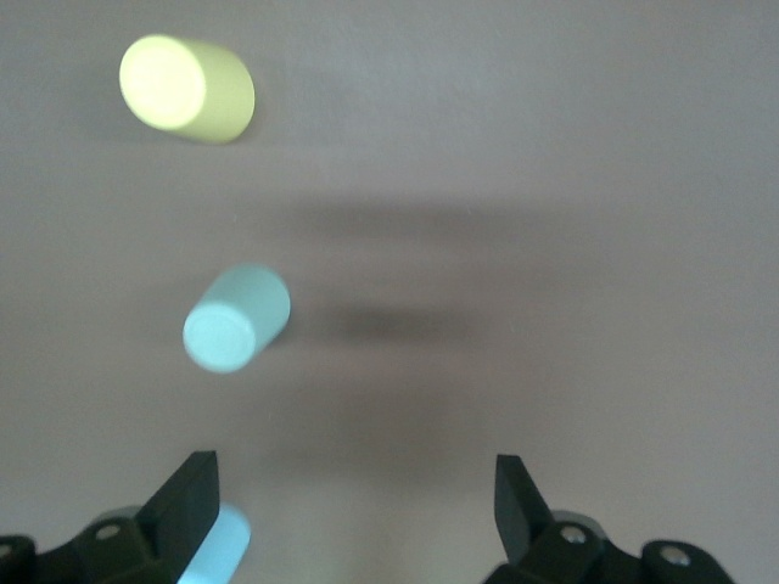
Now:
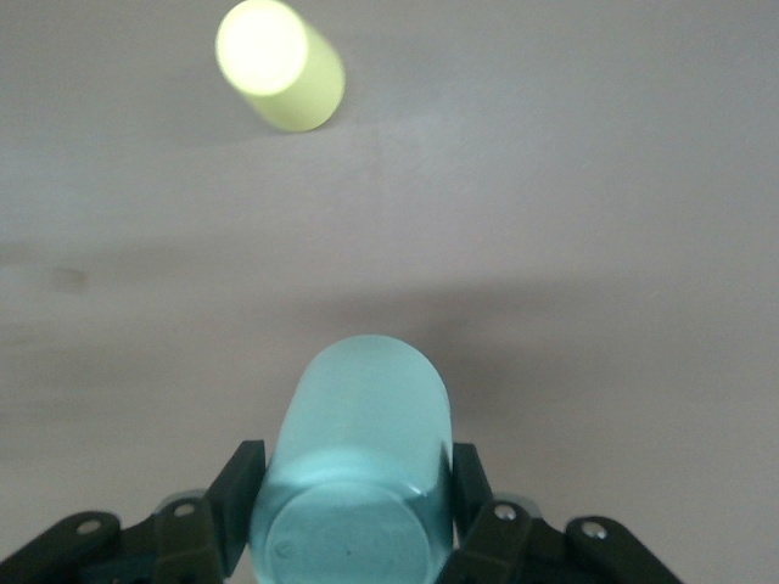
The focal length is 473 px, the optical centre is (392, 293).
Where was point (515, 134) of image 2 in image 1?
[411, 170]
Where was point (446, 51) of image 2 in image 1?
[354, 85]
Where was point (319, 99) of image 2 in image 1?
[227, 123]
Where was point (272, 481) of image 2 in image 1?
moved
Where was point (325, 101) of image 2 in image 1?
[234, 124]
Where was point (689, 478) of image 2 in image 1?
hidden
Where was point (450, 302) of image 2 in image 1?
[343, 310]
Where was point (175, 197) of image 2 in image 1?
[91, 190]
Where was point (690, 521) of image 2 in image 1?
hidden
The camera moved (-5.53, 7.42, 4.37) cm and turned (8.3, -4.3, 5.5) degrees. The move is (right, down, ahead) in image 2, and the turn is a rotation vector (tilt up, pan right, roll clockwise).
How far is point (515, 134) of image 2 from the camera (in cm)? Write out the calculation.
Same point in image 1: (411, 170)
Lens distortion: small
Without the rotation = (411, 170) rotated by (-8.3, 4.3, -5.5) degrees = (437, 238)
Disparity in y = 238 - 134 = 104 px
Pixels from centre = 238 - 293 = -55 px
Depth = (focal length * move down - pixels from centre * move ahead) / disparity = (473 * 7.42 - (-55) * 4.37) / 104 = (3509.66 - (-240.35)) / 104 = 3750.01 / 104 = 36.1 cm
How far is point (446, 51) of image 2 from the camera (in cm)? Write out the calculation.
Same point in image 1: (354, 85)
Lens distortion: small
Without the rotation = (354, 85) rotated by (-8.3, 4.3, -5.5) degrees = (375, 166)
Disparity in y = 166 - 51 = 115 px
Pixels from centre = 166 - 293 = -127 px
Depth = (focal length * move down - pixels from centre * move ahead) / disparity = (473 * 7.42 - (-127) * 4.37) / 115 = (3509.66 - (-554.99)) / 115 = 4064.65 / 115 = 35.3 cm
